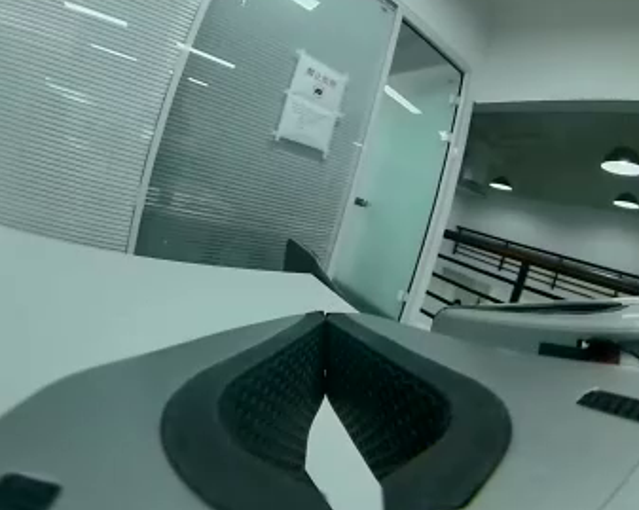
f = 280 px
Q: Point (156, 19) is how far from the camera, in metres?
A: 0.871 metres.
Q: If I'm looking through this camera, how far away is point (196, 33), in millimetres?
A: 980 millimetres.
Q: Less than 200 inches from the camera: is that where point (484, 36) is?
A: Yes.
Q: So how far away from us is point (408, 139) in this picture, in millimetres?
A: 2128 millimetres.
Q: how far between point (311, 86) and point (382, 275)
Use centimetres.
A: 170.6 centimetres.
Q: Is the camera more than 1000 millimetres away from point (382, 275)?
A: Yes.
